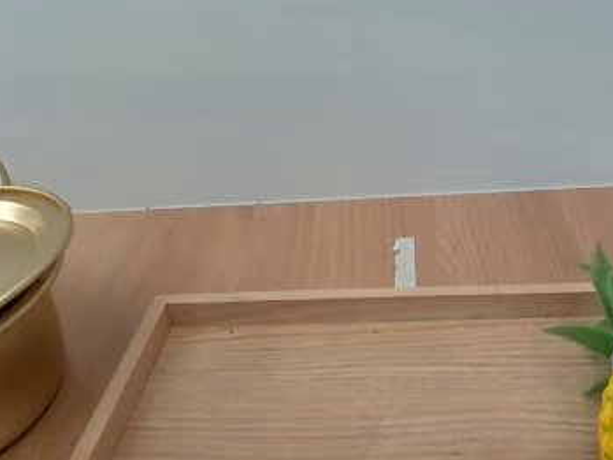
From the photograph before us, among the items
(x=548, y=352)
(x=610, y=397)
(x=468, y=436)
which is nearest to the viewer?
(x=610, y=397)

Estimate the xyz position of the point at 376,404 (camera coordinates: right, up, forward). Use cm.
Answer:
(3.1, -7.6, 29.0)

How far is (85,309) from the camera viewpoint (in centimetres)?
40.3

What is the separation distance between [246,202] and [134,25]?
0.445 ft

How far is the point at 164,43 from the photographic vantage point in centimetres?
44.5

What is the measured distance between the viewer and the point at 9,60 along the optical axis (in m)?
0.464

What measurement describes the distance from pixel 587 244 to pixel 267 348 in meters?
0.204

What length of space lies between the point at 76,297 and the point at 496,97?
288mm

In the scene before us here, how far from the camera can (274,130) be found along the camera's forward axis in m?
0.468

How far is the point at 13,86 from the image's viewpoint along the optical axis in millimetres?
474

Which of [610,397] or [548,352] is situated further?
[548,352]

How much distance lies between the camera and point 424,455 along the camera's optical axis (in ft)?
0.855

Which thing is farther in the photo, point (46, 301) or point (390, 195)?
point (390, 195)

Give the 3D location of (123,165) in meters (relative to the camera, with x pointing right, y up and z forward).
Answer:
(-0.127, 0.044, 0.496)

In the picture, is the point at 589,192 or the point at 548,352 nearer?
the point at 548,352

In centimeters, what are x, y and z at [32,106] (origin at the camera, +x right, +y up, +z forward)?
(-18.2, 8.1, 47.9)

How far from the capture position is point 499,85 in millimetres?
434

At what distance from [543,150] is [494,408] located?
0.754 ft

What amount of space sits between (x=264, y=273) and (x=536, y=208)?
0.185 meters

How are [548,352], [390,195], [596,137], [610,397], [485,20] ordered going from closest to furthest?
[610,397] < [548,352] < [485,20] < [596,137] < [390,195]

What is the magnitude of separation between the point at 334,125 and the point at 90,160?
0.574 ft

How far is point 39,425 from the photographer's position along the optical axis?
12.52 inches

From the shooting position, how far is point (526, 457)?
253 millimetres
